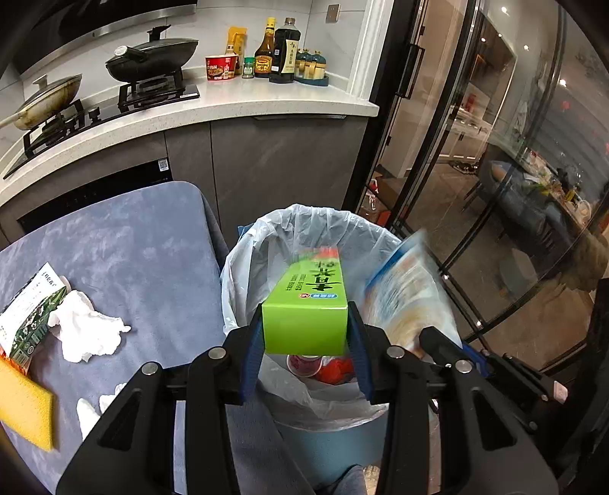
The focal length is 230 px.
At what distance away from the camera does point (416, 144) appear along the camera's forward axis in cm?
68.1

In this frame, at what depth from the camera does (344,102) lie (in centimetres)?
58.9

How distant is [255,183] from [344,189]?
37.4 cm

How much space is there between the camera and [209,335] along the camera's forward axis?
192 mm

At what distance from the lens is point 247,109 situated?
0.488 meters

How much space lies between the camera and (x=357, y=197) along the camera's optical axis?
996 mm

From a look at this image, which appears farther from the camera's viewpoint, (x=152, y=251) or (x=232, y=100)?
(x=232, y=100)

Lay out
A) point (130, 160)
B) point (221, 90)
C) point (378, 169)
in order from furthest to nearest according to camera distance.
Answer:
point (378, 169) → point (221, 90) → point (130, 160)

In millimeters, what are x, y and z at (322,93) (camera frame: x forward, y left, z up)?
(635, -56, 494)

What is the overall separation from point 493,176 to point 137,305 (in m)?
0.761

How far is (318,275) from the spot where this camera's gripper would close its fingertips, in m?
0.022

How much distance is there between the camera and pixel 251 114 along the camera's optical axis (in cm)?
50.2

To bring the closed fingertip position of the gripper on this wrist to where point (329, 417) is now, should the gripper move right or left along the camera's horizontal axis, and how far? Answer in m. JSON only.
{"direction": "right", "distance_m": 0.020}

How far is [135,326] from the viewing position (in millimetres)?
178

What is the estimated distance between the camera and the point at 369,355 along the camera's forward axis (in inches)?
3.11

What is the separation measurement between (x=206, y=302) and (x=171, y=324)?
43 millimetres

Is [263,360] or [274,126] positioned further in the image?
[274,126]

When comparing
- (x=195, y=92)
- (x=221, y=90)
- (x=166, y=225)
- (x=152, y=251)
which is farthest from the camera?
(x=221, y=90)

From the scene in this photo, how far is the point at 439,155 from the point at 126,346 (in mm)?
813

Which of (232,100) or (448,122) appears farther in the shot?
(448,122)

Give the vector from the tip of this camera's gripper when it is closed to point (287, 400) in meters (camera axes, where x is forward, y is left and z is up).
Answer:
(0.028, 0.014, -0.088)

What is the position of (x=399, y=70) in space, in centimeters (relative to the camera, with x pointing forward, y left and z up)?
(57.5, -31.9, 59.7)

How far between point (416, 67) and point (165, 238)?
0.843 m

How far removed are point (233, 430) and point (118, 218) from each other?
1.033ft

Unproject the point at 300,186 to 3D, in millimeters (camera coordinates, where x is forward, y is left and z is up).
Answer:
(783, 15, 210)

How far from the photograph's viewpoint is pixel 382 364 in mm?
74

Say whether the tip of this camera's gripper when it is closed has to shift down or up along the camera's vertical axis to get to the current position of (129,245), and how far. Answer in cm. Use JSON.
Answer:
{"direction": "up", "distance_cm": 3.8}
